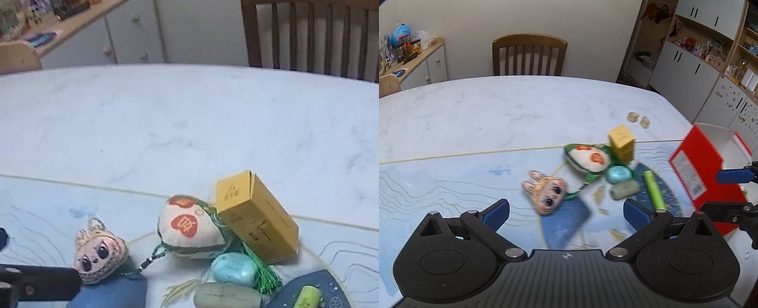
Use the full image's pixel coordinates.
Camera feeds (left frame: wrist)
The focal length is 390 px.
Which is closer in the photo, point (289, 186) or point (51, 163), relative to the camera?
point (289, 186)

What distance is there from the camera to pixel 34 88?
73.8 centimetres

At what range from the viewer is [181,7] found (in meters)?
1.289

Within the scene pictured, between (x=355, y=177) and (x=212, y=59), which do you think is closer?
(x=355, y=177)

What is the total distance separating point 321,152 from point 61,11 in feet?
3.114

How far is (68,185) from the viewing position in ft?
1.496

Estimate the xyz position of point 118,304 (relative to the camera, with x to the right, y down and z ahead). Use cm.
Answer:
(-6.2, 12.3, 30.8)

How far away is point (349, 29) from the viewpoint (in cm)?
107.5

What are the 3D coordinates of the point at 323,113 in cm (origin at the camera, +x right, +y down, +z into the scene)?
(17.2, -5.7, 49.0)

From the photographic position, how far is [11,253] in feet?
1.251

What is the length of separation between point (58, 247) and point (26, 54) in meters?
0.599

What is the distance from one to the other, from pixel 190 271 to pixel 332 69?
3.358 feet

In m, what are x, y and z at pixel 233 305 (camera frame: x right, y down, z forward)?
(0.031, 0.112, 0.275)

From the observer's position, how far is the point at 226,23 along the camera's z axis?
49.99 inches

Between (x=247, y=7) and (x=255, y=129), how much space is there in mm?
742

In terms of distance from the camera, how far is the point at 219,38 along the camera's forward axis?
131.4cm

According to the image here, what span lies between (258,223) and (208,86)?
1.125ft

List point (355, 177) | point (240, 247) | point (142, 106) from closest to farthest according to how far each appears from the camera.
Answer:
point (240, 247)
point (355, 177)
point (142, 106)

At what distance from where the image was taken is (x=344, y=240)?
1.060 feet

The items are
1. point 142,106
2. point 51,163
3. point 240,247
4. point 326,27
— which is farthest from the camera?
point 326,27

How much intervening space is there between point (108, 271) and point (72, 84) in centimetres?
46.5

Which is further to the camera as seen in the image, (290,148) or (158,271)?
(290,148)

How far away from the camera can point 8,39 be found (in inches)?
38.32
